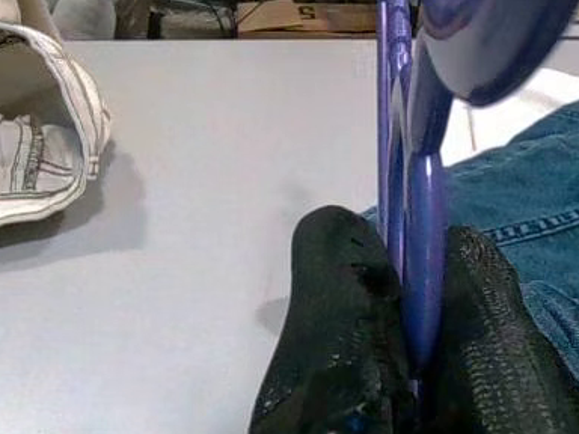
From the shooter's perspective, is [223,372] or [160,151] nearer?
[223,372]

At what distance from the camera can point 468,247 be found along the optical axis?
0.076m

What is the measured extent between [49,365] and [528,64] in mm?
264

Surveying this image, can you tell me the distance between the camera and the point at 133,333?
0.947 ft

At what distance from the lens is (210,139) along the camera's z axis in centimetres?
47.7

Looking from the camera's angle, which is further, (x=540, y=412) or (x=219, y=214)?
(x=219, y=214)

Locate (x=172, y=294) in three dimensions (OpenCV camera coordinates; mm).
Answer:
(-58, 39, 313)

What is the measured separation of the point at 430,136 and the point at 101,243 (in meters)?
0.310

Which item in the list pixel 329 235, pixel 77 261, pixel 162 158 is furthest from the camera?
pixel 162 158

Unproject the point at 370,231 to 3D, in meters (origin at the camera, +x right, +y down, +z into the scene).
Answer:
(0.012, 0.002, 0.087)

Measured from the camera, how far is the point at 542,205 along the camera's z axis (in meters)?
0.300

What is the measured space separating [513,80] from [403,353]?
0.100 feet

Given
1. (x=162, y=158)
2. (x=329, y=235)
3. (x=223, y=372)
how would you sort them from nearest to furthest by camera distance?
1. (x=329, y=235)
2. (x=223, y=372)
3. (x=162, y=158)

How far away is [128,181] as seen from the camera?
1.370ft

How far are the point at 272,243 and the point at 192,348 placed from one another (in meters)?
0.090

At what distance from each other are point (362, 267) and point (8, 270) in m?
0.299

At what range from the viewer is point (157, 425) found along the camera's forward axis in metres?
0.243

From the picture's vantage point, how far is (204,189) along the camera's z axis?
1.333 ft

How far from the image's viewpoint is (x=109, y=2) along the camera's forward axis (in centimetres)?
134.5

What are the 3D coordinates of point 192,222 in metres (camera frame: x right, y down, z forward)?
(-0.057, 0.004, 0.371)

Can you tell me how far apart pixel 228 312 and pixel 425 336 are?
0.783 ft

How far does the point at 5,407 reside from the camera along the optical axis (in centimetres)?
25.4

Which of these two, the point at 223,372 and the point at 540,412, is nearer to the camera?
the point at 540,412
